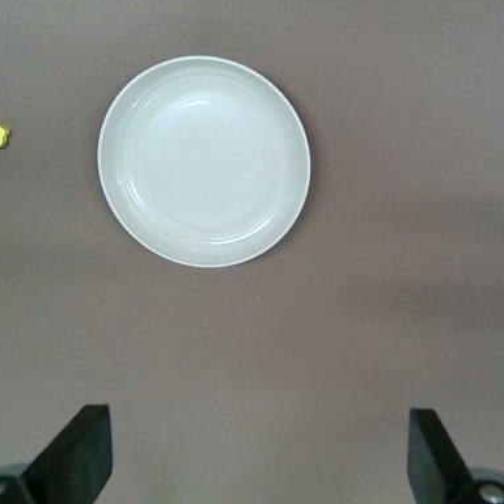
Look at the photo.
The forward offset of the plate at pixel (203, 153) from the gripper's fingertips along the gripper's pointing direction is 33.8 cm.
For the arm to point straight at the plate at pixel (203, 153), its up/down shift in the gripper's own frame is 10.0 cm up.
The lateral offset of the plate at pixel (203, 153) from the gripper fingertips is 7.7 cm to the left.
